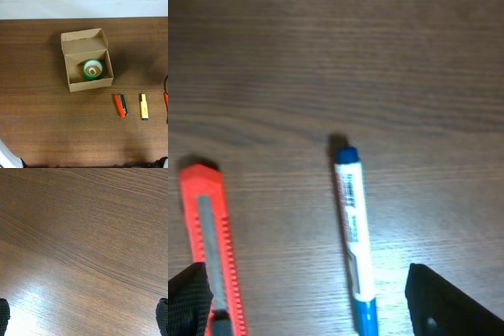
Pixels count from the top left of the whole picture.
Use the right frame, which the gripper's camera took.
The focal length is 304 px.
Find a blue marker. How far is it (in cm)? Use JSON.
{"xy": [352, 232], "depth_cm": 18.8}
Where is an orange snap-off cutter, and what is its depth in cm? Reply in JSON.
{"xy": [213, 247], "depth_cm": 18.3}
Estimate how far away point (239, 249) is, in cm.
19.4
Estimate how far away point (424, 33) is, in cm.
18.5
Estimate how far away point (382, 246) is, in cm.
20.6
